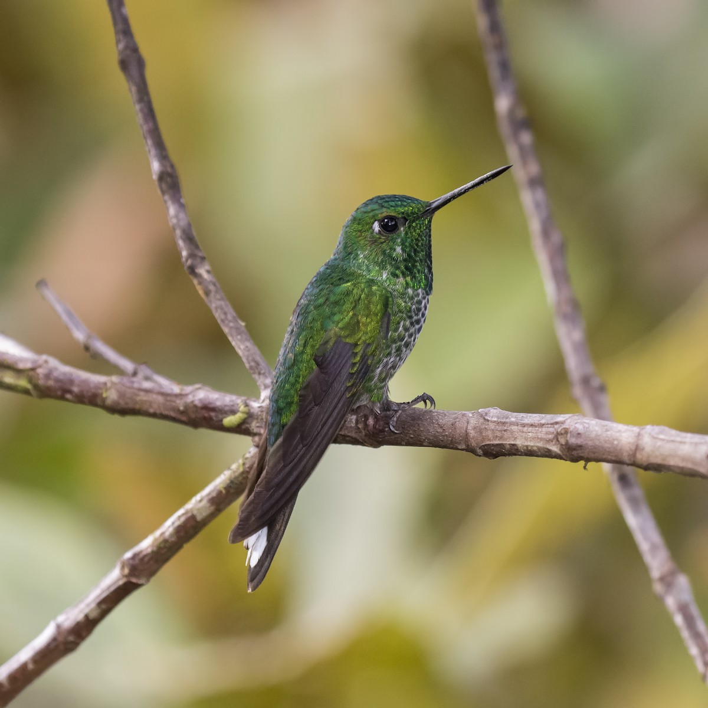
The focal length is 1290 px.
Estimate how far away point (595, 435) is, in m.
0.188
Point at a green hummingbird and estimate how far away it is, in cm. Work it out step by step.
Pixel: (342, 356)
Edges: (250, 590), (508, 165)
Span in the image = sqrt((508 - 250)^2 + (590 - 165)^2) = 497 px
Actual span: about 9.7 cm
Distance from the camera = focal length * actual span / span in the image = 1290 * 9.7 / 497 = 25.2 cm
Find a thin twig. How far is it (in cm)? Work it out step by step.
Pixel: (92, 338)
Edges: (36, 286), (169, 382)
Span in the image = sqrt((169 - 36)^2 + (382 - 286)^2) = 164 px
Actual span: about 3.3 cm
Distance from the camera = focal length * actual span / span in the image = 1290 * 3.3 / 164 = 26.0 cm
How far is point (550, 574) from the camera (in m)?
0.332
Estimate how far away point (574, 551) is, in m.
0.340
